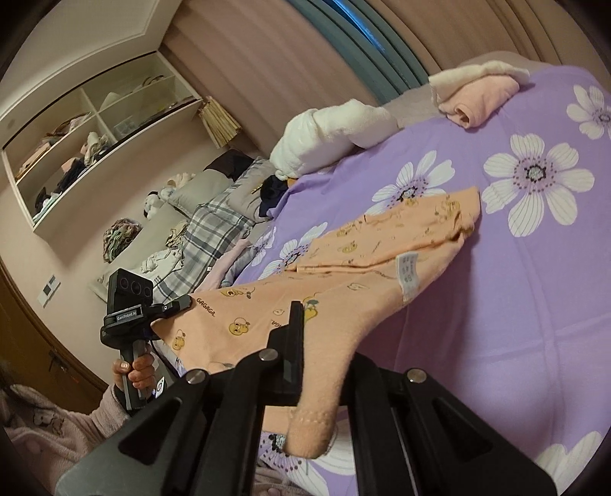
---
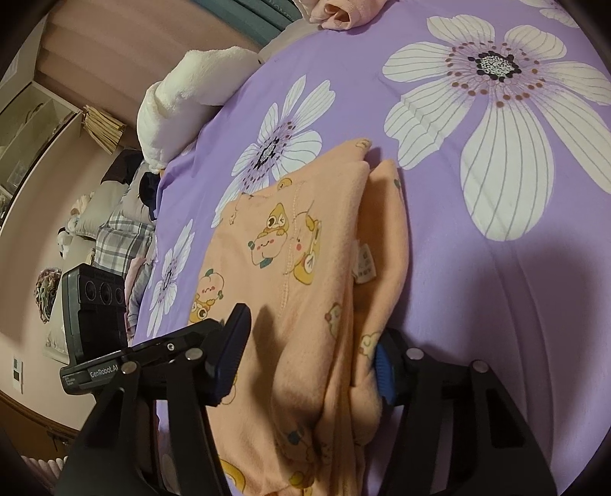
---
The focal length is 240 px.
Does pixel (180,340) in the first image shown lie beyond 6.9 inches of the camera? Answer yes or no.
yes
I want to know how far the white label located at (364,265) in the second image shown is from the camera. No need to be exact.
4 inches
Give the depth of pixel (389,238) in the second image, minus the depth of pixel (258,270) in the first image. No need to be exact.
-24 inches
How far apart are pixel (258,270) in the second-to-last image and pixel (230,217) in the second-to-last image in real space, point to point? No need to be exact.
25 inches
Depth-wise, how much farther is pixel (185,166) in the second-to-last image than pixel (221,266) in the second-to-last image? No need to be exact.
32 inches
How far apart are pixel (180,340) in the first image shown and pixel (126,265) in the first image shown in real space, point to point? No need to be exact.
46 inches
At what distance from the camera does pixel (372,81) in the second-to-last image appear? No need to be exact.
41 inches
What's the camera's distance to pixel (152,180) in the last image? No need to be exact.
27 inches
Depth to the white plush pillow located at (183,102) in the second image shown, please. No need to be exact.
15 inches
